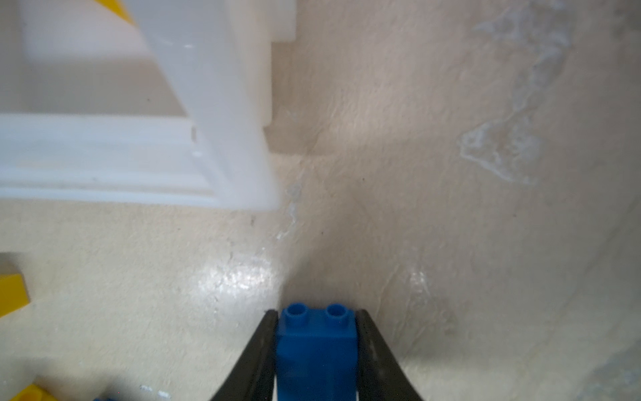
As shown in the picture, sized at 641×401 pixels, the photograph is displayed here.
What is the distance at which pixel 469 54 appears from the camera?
81 mm

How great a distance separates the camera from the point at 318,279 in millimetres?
100

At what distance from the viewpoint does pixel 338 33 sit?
0.272 ft

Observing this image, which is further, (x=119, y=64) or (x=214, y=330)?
(x=214, y=330)

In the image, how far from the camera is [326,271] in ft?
0.33

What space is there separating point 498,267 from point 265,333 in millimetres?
95

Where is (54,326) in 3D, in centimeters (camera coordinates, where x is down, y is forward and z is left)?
(6.2, 11.6, 13.5)

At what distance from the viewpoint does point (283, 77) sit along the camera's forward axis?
8.6 centimetres

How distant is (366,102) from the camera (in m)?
0.09

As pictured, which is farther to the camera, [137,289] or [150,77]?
[137,289]

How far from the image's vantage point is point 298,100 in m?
0.09

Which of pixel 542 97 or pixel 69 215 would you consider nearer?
pixel 542 97

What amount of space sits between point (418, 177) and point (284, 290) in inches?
2.87

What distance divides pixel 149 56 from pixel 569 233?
17.5 centimetres

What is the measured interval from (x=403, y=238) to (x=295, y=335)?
0.05 metres

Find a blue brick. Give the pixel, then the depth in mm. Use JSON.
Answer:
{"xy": [316, 350], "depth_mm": 81}

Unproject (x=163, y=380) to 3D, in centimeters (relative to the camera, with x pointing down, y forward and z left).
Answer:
(8.8, 11.5, 7.9)

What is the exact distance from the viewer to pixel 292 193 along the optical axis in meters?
0.10
